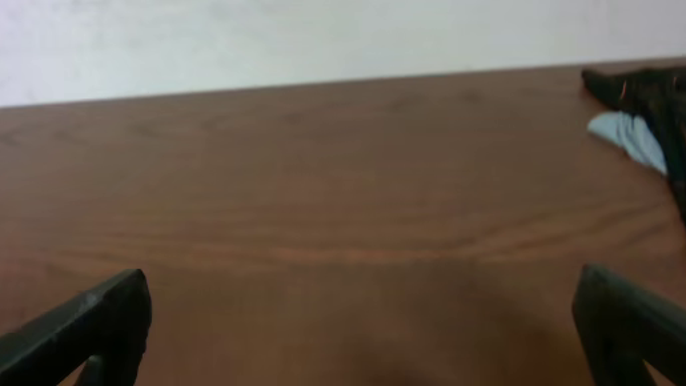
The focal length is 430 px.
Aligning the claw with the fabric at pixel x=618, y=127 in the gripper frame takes 24.7cm to the right and 8.4cm down.
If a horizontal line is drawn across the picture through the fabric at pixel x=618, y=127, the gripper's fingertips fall below it.
